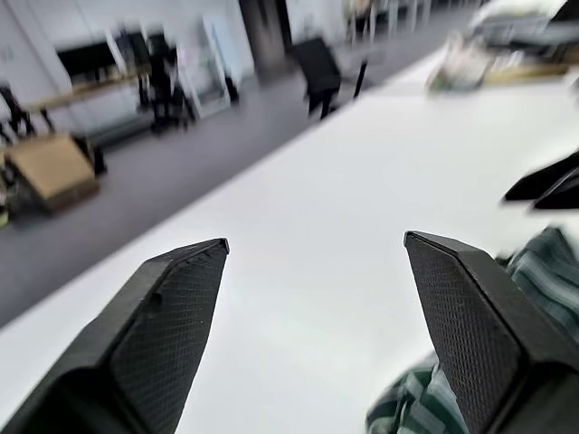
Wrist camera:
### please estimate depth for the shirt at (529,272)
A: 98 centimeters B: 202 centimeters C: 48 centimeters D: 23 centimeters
D

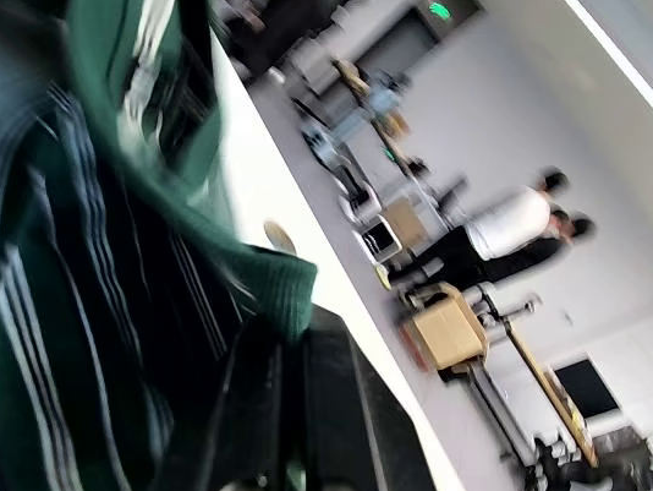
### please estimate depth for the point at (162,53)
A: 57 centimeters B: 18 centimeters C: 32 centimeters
B

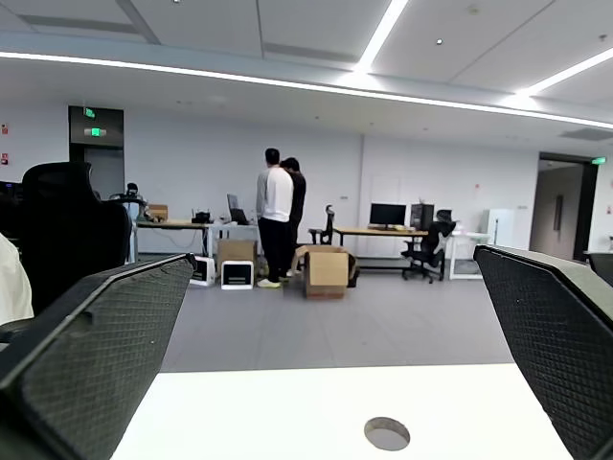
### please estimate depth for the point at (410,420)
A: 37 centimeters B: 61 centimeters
A

